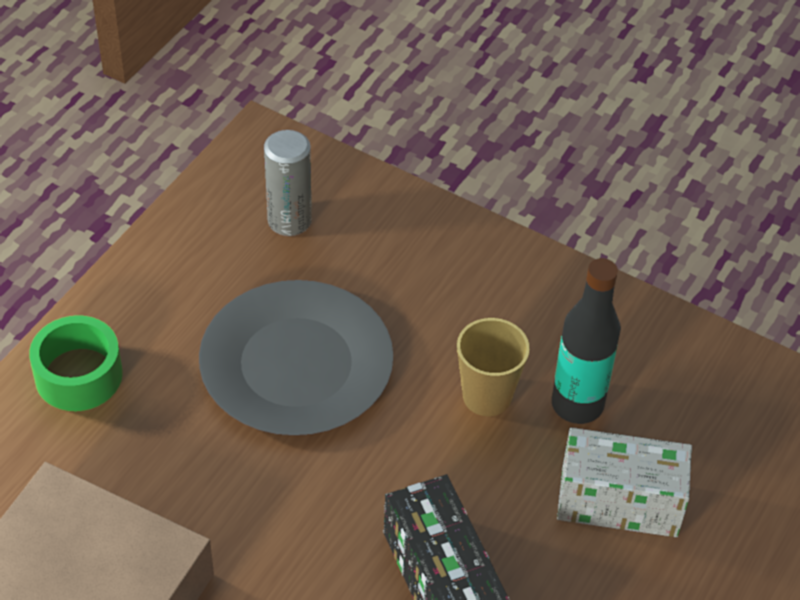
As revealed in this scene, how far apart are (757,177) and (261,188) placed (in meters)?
1.591

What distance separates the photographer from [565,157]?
3420 mm

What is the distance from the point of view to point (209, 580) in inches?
68.41

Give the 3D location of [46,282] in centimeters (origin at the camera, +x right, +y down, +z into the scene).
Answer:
(-66.3, -3.3, 317.7)

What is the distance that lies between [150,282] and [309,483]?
1.108 ft

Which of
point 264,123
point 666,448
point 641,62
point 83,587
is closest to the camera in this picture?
point 83,587

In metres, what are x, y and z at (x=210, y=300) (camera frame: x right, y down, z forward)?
(-0.221, 0.001, 1.972)

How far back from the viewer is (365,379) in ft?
6.210

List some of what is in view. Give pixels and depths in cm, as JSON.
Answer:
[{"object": "can", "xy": [288, 182], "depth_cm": 196.0}, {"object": "cup", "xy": [491, 355], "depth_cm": 188.5}]

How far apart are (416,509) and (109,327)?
422mm

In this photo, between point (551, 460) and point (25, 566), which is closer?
point (25, 566)

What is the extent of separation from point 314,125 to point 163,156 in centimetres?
31.4

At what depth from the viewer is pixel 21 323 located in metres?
3.115

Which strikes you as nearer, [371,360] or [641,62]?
[371,360]

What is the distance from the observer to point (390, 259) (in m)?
2.019

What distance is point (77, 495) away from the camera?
1717 millimetres

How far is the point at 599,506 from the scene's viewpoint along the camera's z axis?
1.765 m

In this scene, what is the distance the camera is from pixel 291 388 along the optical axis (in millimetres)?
1891
